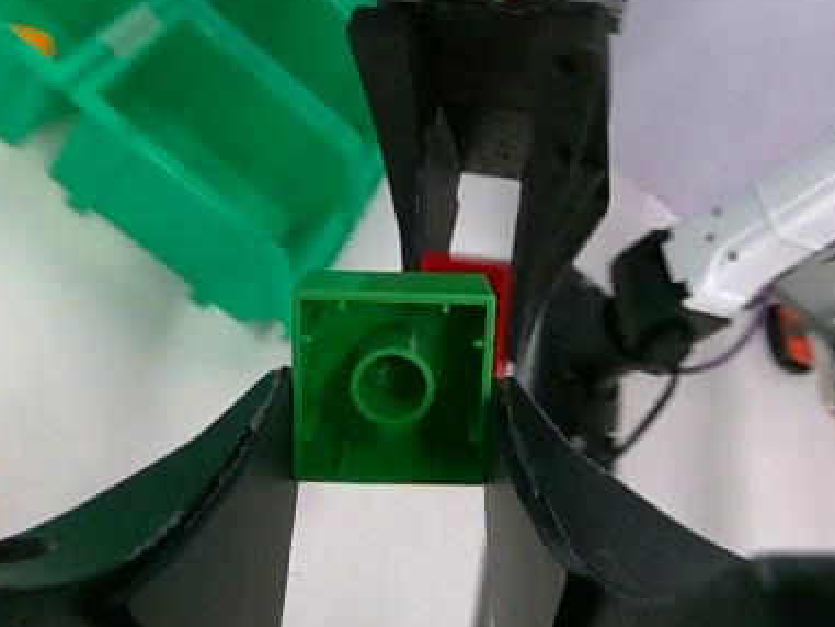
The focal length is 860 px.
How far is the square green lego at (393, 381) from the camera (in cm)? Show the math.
Physical span ≈ 3.4 cm
Opposite edges: (393, 272), (393, 483)
Span in pixels = 483 − 272 = 211 px
Distance from the camera = focal length × physical span / span in pixels = 860 × 3.4 / 211 = 13.9 cm
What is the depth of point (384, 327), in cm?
13.7
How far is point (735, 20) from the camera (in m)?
0.782
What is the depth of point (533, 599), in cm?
7.7
